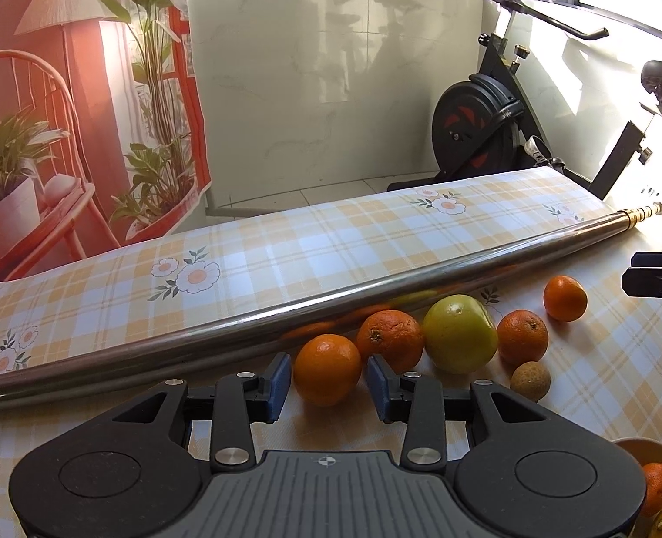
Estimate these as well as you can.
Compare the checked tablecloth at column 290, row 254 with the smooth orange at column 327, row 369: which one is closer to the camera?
smooth orange
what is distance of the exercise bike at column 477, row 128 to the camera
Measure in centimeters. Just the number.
103.0
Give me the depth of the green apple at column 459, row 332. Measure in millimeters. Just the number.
163
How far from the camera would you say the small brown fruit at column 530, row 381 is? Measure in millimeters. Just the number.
155
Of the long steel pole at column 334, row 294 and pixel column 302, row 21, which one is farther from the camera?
pixel column 302, row 21
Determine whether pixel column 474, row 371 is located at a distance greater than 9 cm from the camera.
Yep.
